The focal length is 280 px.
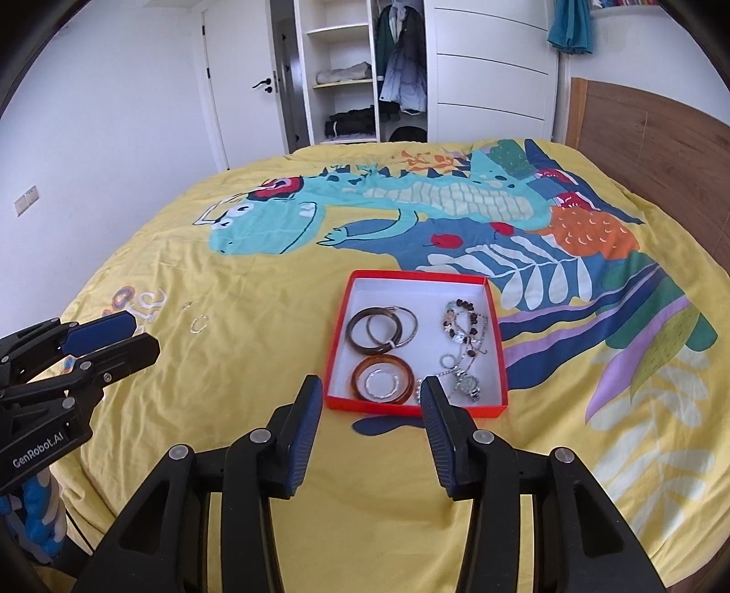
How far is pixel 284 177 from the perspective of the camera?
0.891 meters

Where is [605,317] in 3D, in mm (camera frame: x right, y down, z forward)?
(371, 10, 334)

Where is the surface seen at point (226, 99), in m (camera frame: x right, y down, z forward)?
(-1.163, -1.688, 1.542)

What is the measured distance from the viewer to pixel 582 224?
474 millimetres

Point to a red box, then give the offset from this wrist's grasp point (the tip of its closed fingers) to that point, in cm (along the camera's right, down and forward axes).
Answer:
[336, 338], offset (-4.4, -0.3, 22.0)

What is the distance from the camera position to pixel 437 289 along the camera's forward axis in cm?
42.0

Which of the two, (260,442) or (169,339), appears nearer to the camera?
(260,442)

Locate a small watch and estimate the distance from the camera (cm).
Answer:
[466,387], 31.2 cm

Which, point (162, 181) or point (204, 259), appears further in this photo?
point (162, 181)

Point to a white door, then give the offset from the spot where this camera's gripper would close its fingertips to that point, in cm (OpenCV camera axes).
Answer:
(247, 87), offset (-89.6, -164.1, 126.0)

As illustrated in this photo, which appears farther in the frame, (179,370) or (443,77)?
(443,77)

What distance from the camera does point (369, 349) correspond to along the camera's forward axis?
360 millimetres

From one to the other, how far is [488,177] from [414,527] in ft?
3.050

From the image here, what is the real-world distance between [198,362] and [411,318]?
1.088 ft

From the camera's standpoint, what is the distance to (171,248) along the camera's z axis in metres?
0.619

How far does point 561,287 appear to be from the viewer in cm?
40.2

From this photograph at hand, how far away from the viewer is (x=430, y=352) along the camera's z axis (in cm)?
36.0

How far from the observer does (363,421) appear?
29.8cm

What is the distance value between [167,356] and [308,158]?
956 mm

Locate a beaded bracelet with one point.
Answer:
[466, 319]

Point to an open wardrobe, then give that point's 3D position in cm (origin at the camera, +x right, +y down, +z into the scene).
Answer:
(356, 73), at (-8.7, -136.1, 118.5)

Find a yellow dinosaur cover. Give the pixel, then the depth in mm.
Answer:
[256,283], 484 mm

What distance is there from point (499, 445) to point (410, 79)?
64.99 inches
